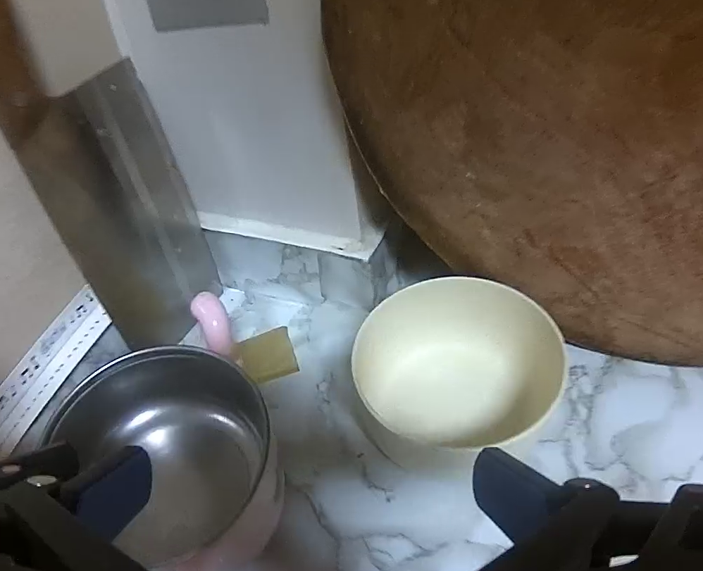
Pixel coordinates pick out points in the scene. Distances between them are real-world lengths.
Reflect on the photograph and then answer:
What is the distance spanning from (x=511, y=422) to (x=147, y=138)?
0.28 m

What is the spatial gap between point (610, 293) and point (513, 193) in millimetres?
89

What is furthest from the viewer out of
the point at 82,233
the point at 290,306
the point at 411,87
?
the point at 290,306

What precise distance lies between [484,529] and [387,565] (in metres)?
0.06

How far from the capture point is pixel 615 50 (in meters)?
0.18

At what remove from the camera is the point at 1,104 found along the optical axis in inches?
8.19

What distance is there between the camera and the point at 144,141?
0.979 feet

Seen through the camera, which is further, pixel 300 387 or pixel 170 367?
pixel 300 387

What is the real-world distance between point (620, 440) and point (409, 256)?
8.02 inches

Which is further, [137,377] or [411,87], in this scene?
[137,377]

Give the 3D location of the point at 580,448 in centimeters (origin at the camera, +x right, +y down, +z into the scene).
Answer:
(13.5, 9.2, 27.4)

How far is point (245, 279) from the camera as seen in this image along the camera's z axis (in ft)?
1.28

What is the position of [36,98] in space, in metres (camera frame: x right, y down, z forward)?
(-0.158, -0.100, 0.222)

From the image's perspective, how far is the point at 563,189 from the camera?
0.24 meters

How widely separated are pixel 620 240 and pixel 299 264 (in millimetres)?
207

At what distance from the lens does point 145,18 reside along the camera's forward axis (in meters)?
0.27

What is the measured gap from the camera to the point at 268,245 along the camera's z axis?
1.161ft

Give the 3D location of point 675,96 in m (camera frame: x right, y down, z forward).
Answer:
(0.143, -0.086, 0.188)

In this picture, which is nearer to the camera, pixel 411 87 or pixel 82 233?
pixel 411 87

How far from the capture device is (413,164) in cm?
26.1

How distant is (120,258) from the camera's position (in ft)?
1.00

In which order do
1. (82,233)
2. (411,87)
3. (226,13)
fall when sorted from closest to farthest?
(411,87), (226,13), (82,233)

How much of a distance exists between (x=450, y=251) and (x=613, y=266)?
0.09 m
